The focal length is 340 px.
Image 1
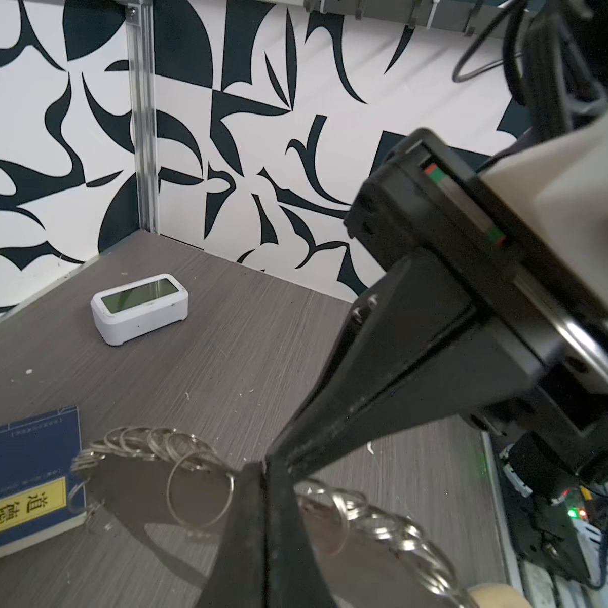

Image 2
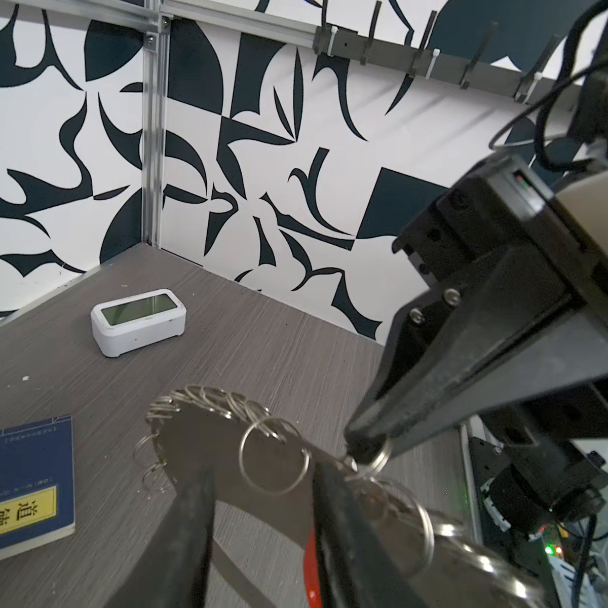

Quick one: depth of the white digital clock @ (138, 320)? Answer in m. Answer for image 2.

0.522 m

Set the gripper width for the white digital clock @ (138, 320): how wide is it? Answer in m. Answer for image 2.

0.080 m

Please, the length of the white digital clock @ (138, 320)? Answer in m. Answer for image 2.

0.142 m

